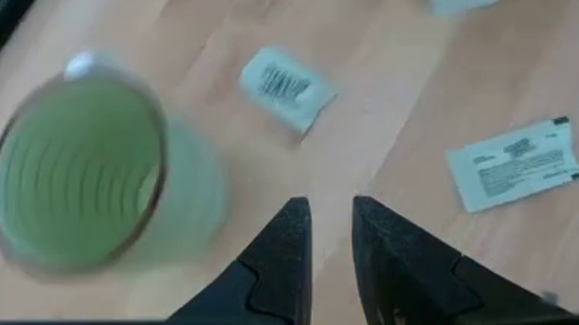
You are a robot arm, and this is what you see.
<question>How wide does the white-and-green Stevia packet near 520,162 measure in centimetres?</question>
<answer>Around 3.2 cm, I'd say.</answer>
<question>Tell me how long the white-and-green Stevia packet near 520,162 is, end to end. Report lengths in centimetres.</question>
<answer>Probably 5.9 cm.</answer>
